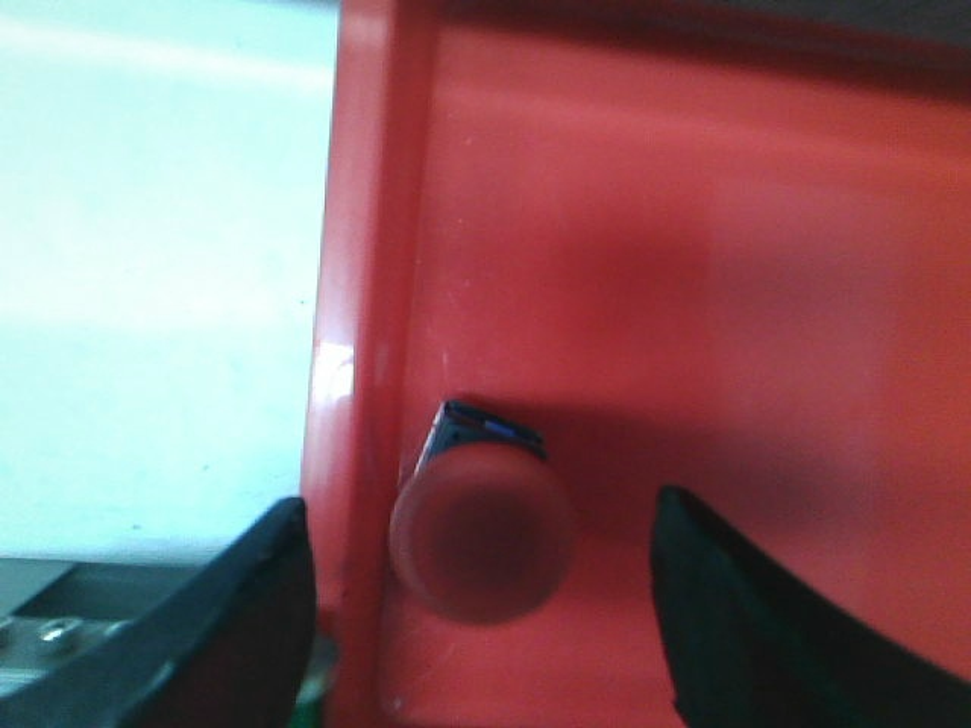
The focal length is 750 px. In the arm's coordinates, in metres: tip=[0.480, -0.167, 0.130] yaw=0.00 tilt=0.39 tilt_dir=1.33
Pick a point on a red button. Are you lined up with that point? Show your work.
Red button: at (483, 543)
Going straight down, the gripper lands at: (485, 516)
Gap right in the image: about -0.001 m
Gap up in the image: about -0.005 m
Image right, in the arm's axes = (cos(yaw), sin(yaw)) = (cos(0.00), sin(0.00)) = (1.000, 0.000)
Image up, in the arm's axes = (-sin(yaw), cos(yaw)) = (0.000, 1.000)
Move = gap right * image right + gap up * image up = -0.001 * (1.000, 0.000) + (-0.005) * (0.000, 1.000) = (-0.001, -0.005) m
Goal = tip + move = (0.480, -0.167) + (-0.001, -0.005) = (0.479, -0.172) m
Length of the move = sqrt((-0.001)^2 + (-0.005)^2) = 0.005 m
Lined up (within 0.02 m)? 0.005 < 0.02, so yes
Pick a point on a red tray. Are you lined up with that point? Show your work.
Red tray: at (729, 273)
Going straight down, the gripper lands at: (485, 516)
Gap right in the image: about 0.080 m
Gap up in the image: about 0.054 m
Image right, in the arm's axes = (cos(yaw), sin(yaw)) = (cos(0.00), sin(0.00)) = (1.000, 0.000)
Image up, in the arm's axes = (-sin(yaw), cos(yaw)) = (0.000, 1.000)
Move = gap right * image right + gap up * image up = 0.080 * (1.000, 0.000) + 0.054 * (0.000, 1.000) = (0.080, 0.054) m
Goal = tip + move = (0.480, -0.167) + (0.080, 0.054) = (0.560, -0.113) m
Length of the move = sqrt(0.080^2 + 0.054^2) = 0.097 m
Lined up (within 0.02 m)? 0.097 >= 0.02, so no
